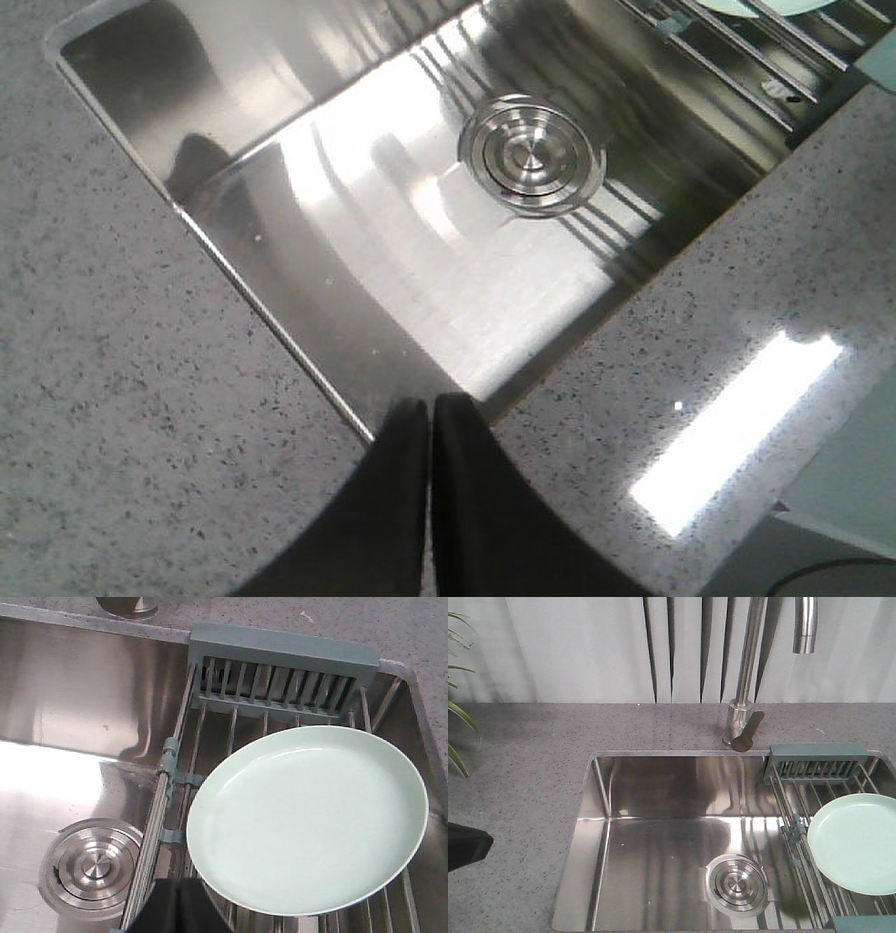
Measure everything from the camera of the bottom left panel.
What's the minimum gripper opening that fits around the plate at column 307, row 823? 18.1cm
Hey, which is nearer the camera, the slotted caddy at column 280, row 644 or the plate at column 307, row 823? the plate
